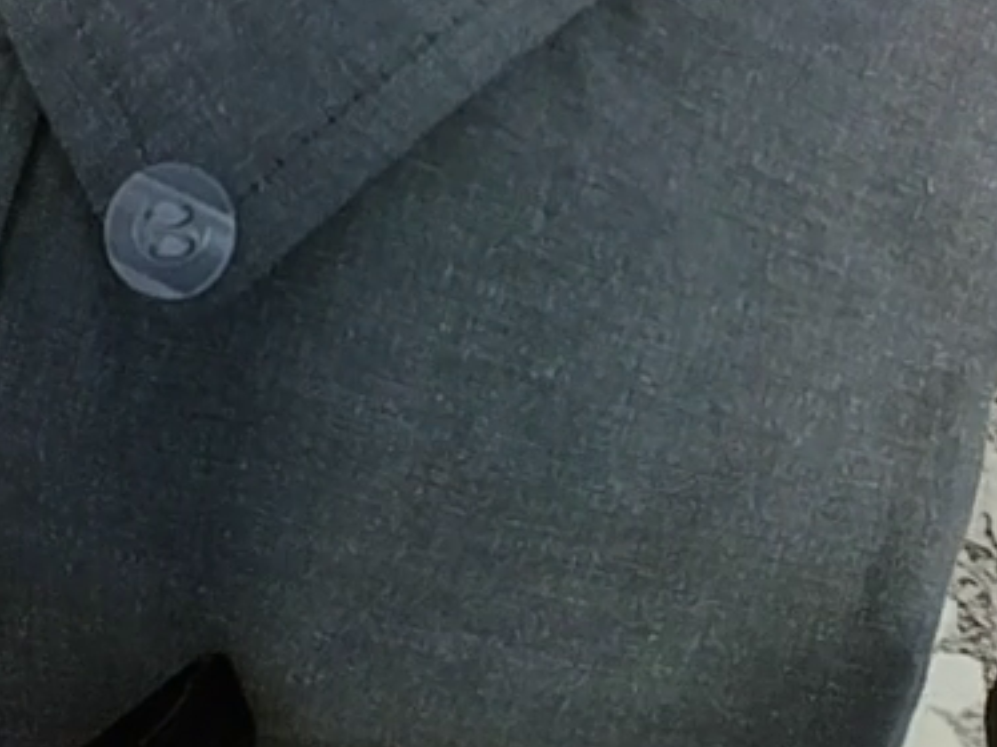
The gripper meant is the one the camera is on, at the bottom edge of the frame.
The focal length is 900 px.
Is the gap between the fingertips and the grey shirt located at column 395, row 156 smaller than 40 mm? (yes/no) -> no
